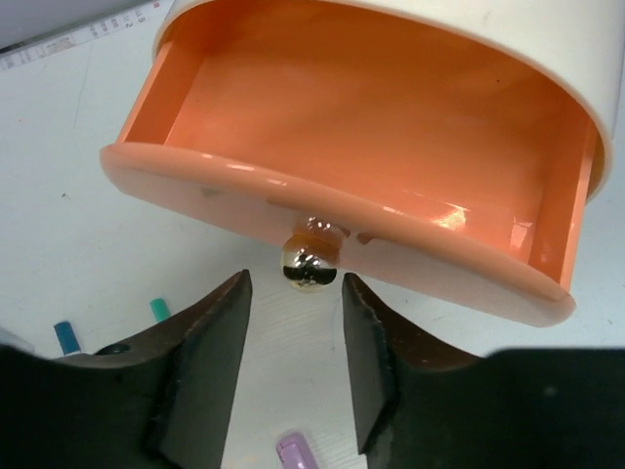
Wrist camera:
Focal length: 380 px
Prompt: How much distance separates the camera from the spot at (37, 281)? [centimetres] Just the number.
Response: 35.9

Prompt: How much distance separates the camera from the spot at (430, 266)? [centimetres] Just the number.
Response: 12.3

Prompt: How much distance separates the camera from the spot at (331, 433)? [centimetres] Just the number.
Response: 32.1

